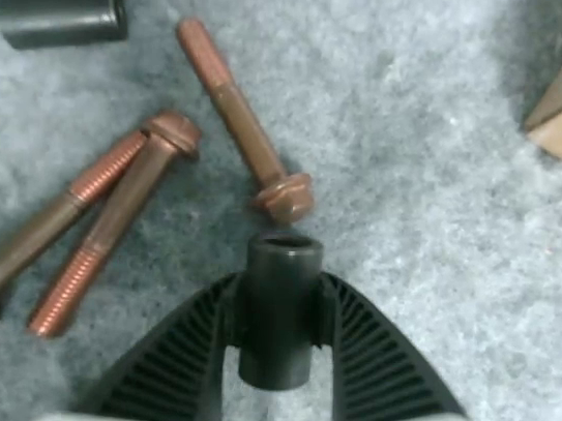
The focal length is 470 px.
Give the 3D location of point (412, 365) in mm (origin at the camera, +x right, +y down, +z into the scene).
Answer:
(26, 30, 91)

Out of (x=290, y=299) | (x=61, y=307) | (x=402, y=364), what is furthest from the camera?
(x=61, y=307)

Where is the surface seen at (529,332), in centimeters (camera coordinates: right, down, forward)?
(7.6, 3.7, 14.1)

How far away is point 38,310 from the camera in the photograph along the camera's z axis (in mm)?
134

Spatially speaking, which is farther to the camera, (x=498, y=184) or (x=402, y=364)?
(x=498, y=184)

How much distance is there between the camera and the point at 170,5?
155mm

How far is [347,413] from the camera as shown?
8.2 centimetres

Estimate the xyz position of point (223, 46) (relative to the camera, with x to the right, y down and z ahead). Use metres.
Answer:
(-0.019, -0.054, 0.154)

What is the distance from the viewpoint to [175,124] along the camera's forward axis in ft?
0.452

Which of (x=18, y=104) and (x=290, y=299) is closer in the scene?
(x=290, y=299)

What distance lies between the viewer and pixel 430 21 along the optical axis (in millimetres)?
158

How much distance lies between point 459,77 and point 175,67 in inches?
3.72

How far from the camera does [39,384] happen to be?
0.135 meters

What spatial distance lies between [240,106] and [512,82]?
94 mm

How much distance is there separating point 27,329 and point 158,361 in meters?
0.065

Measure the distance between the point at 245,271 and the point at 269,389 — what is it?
29 millimetres

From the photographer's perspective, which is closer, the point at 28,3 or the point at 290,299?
the point at 290,299

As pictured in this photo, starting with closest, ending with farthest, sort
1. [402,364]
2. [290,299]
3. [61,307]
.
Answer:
[402,364]
[290,299]
[61,307]

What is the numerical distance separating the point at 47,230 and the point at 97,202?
16 millimetres

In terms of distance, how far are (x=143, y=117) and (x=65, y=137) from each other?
2.4 centimetres

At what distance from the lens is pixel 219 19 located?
0.155 metres

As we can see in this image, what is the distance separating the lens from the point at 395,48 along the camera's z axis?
6.13 inches

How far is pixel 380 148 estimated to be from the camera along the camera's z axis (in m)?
0.149
